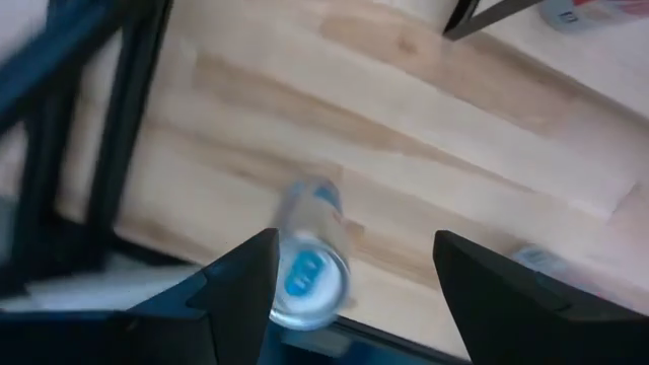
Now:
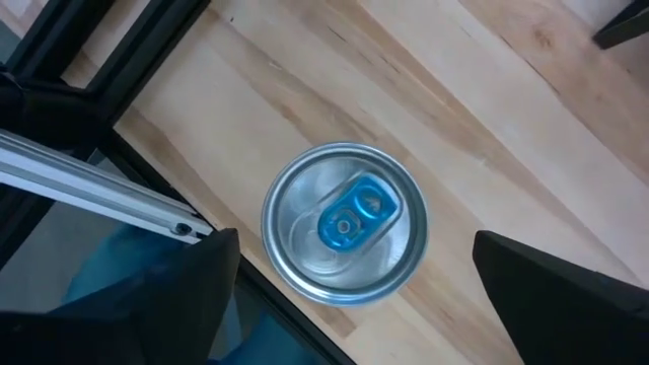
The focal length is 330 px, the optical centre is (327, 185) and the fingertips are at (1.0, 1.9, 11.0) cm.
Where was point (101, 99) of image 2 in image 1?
[100, 219]
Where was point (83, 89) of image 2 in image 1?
[81, 219]
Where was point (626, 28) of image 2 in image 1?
[470, 23]
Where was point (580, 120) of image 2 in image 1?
[457, 97]
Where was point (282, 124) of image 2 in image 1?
[240, 182]
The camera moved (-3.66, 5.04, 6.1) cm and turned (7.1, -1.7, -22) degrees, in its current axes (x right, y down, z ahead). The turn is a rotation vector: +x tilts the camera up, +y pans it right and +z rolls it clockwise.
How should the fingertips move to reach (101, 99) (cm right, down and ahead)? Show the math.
Same point in image 1: (100, 219)
Lens distortion: small
With the camera's turn undone = (100, 219) rotated by (-7.1, 1.7, 22) degrees = (109, 174)
Shift in y = 174 − 99 = 75 px
Pixels from centre = 174 − 185 = -11 px
Depth = (focal length × move down − pixels from centre × move ahead) / shift = (330 × 5.04 − (-11) × 6.1) / 75 = (1663.2 − (-67.1)) / 75 = 1730.3 / 75 = 23.1 cm
Right of the camera ≈ -16.0 cm
Down from the camera ≈ -6.1 cm
Offset = (right, down, depth) − fingertips = (-16.0, -6.1, 23.1) − (1.0, 1.9, 11.0) = (-17.0, -8.0, 12.1) cm
Between the fingers? no
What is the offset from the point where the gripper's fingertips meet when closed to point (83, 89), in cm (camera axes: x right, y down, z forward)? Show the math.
Same point in image 1: (81, 219)
Lens distortion: small
With the camera's turn undone = (81, 219) rotated by (-7.1, 1.7, 22) degrees = (93, 167)
Shift in y = 167 − 89 = 78 px
Pixels from centre = 167 − 185 = -18 px
Depth = (focal length × move down − pixels from centre × move ahead) / shift = (330 × 5.04 − (-18) × 6.1) / 78 = (1663.2 − (-109.8)) / 78 = 1773 / 78 = 22.7 cm
Right of the camera ≈ -17.0 cm
Down from the camera ≈ -6.7 cm
Offset = (right, down, depth) − fingertips = (-17.0, -6.7, 22.7) − (1.0, 1.9, 11.0) = (-18.0, -8.6, 11.7) cm
Between the fingers? no
